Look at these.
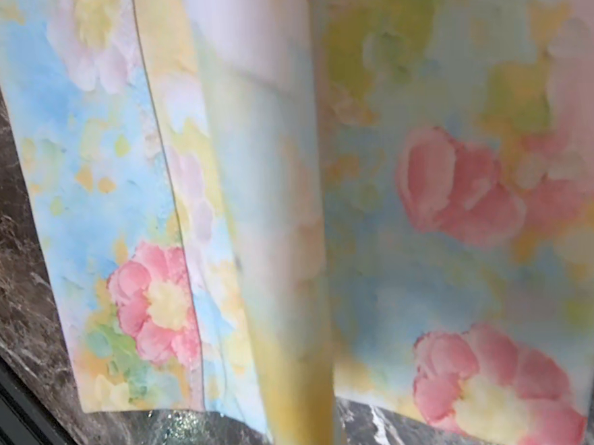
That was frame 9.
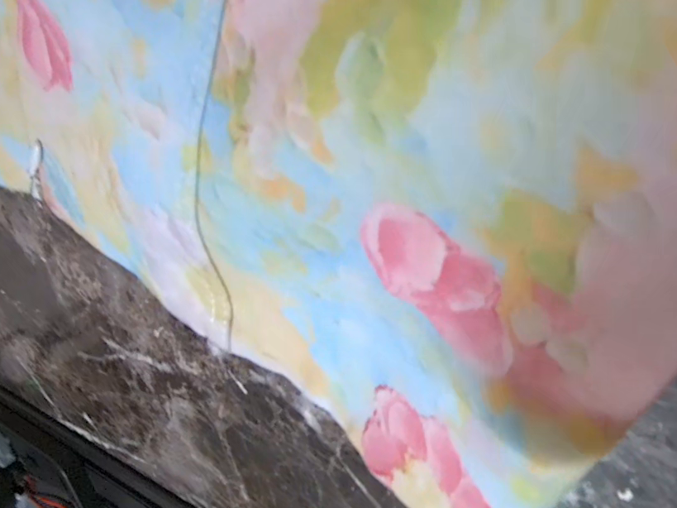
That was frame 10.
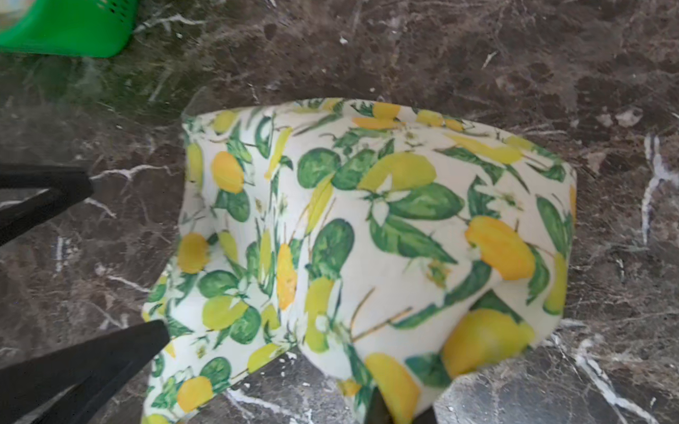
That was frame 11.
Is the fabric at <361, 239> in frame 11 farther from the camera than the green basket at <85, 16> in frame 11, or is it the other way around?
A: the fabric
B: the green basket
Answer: B: the green basket
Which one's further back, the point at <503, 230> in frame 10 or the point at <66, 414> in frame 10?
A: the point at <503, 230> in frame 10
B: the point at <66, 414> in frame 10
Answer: B: the point at <66, 414> in frame 10
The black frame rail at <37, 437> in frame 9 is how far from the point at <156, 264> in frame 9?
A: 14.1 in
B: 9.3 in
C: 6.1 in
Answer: C: 6.1 in
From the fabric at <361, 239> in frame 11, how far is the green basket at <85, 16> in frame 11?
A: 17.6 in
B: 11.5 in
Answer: A: 17.6 in
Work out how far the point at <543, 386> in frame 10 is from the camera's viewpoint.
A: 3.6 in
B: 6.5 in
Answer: A: 3.6 in
